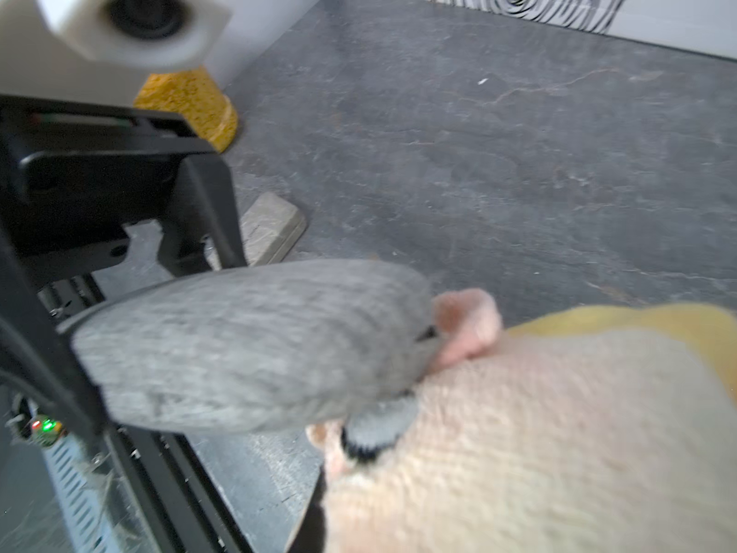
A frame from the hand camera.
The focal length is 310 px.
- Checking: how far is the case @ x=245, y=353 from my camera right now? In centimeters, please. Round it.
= 5
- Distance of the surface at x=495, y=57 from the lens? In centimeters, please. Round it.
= 46
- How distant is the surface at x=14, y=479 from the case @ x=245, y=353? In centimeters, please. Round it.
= 54
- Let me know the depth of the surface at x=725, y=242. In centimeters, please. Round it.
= 29
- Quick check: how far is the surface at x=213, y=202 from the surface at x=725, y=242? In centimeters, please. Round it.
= 43
